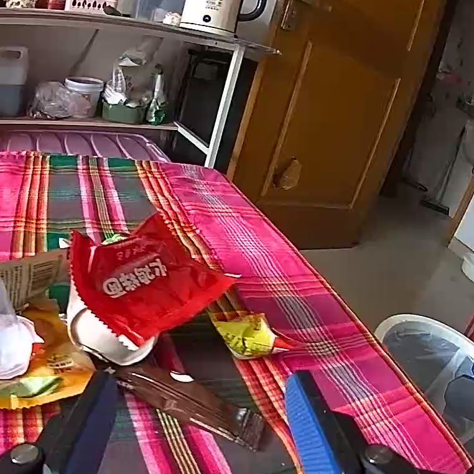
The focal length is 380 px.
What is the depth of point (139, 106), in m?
1.124
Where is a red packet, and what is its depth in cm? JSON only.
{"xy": [142, 281], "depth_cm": 21.7}
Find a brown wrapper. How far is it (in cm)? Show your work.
Pixel: (192, 402)
Edges: (122, 367), (266, 439)
Size in pixels = sqrt((266 - 122)^2 + (439 - 367)^2) = 161 px
Actual size ≈ 8.9 cm
Distance from the camera = focal length * actual size / size in pixels = 380 * 8.9 / 161 = 21.0 cm
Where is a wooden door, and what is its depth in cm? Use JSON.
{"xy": [335, 57], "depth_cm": 105.4}
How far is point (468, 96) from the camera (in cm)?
263.9
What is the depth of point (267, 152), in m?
1.196
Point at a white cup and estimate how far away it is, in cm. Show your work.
Pixel: (105, 343)
Edges: (66, 310), (144, 358)
Size in pixels = sqrt((144 - 66)^2 + (358 - 310)^2) = 92 px
Actual size ≈ 5.1 cm
Distance from the camera = focal length * actual size / size in pixels = 380 * 5.1 / 92 = 21.1 cm
